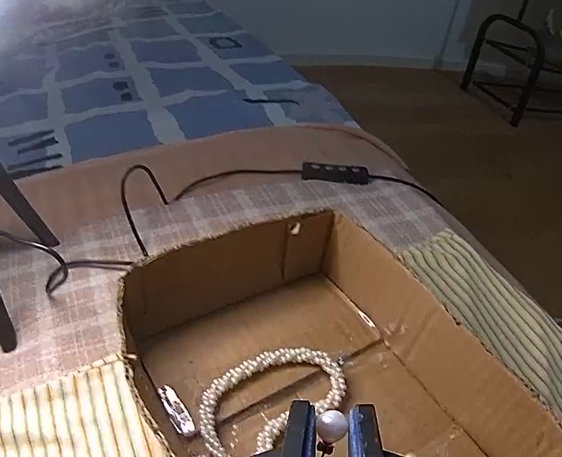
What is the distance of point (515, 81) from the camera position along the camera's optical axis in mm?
2075

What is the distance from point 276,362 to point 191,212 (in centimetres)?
18.4

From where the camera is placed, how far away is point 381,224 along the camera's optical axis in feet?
1.418

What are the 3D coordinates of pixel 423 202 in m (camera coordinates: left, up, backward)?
(-0.146, 0.030, -0.466)

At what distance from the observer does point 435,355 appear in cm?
27.8

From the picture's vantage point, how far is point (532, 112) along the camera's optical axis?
1777mm

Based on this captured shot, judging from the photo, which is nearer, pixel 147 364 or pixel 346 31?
pixel 147 364

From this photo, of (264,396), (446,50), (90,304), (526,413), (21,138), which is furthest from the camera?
(446,50)

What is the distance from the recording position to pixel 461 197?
1.152 m

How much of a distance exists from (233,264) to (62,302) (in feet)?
0.459

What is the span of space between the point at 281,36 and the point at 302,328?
158.6 cm

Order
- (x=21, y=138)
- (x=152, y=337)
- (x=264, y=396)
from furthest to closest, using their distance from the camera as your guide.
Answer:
1. (x=21, y=138)
2. (x=152, y=337)
3. (x=264, y=396)

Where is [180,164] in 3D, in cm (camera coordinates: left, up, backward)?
(10.6, 6.9, -48.2)

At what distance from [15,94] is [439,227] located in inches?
26.52

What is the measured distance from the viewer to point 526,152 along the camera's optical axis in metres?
1.450

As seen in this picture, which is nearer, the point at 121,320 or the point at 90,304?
the point at 121,320

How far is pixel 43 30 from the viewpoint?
2.816 ft

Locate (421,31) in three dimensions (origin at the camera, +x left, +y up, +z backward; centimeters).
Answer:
(-59.0, 89.2, -187.4)

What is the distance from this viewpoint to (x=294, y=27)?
1.680 m

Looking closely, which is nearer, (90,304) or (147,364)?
(147,364)

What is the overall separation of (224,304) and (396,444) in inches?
5.94

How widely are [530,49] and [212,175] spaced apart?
1.845 m

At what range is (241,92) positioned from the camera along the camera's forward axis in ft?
2.262
